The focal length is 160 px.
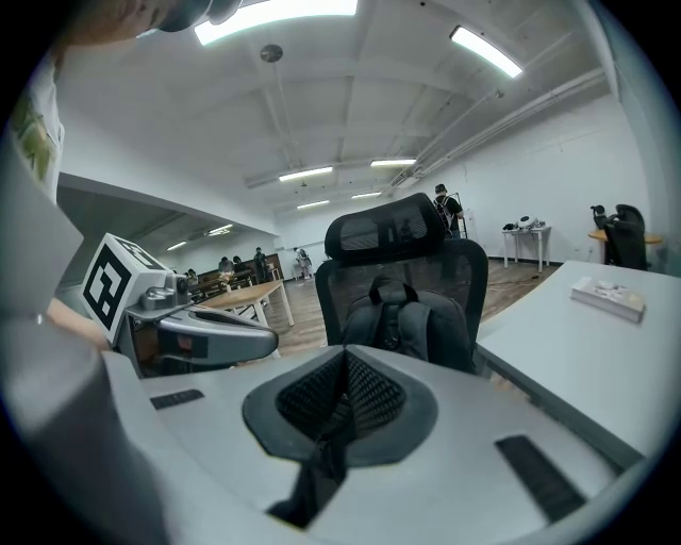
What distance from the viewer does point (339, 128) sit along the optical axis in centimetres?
287.5

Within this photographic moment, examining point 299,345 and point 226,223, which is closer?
point 299,345

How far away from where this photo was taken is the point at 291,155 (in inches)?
135.64

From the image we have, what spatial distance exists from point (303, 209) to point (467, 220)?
16.821ft

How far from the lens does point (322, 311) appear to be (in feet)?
1.861

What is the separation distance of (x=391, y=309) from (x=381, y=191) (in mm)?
5955

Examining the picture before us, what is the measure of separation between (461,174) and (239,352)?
16.215ft

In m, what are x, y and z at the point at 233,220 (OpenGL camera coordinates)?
(-2.551, 1.138, -3.197)

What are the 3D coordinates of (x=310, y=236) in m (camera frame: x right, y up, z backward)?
(-1.157, 1.137, -5.345)

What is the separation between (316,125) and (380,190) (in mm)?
3328

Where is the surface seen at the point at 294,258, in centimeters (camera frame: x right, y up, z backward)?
(-170.1, 41.0, -532.6)

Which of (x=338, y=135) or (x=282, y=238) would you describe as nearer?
(x=338, y=135)

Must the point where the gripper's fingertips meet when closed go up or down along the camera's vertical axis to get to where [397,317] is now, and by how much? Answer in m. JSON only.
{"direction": "down", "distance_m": 0.046}

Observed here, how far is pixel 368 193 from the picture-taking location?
535.8cm

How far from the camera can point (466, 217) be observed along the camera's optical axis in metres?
3.476

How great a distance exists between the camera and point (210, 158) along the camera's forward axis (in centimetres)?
231.8

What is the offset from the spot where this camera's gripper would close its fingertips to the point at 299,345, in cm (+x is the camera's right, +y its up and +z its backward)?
(-56.6, -91.6, -180.8)

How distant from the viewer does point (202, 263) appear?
15.395 feet

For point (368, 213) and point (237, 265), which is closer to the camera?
point (368, 213)

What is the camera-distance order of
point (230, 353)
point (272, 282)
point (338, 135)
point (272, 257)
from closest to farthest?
1. point (230, 353)
2. point (272, 282)
3. point (338, 135)
4. point (272, 257)

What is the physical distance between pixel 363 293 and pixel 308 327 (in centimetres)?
210.3

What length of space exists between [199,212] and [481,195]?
5779mm

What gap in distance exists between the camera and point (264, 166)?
3546mm

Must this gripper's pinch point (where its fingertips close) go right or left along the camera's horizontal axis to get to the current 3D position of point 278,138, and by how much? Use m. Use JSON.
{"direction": "left", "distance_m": 1.423}

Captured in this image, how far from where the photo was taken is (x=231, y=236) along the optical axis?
5004 mm

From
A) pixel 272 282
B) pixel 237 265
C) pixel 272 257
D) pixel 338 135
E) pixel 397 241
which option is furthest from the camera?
pixel 272 257

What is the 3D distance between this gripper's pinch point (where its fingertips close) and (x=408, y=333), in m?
0.207
